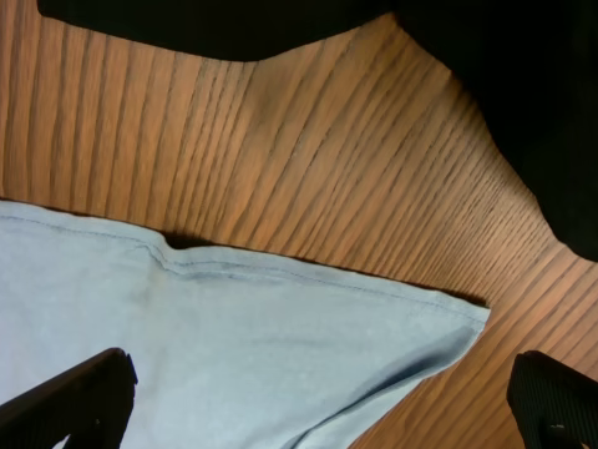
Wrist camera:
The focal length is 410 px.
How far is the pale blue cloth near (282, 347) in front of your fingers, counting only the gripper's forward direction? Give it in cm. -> Approximately 12.4 centimetres
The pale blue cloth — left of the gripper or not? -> Yes
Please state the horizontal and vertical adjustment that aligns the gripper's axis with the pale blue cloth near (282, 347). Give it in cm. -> Left by 2.5 centimetres / down by 10.3 centimetres
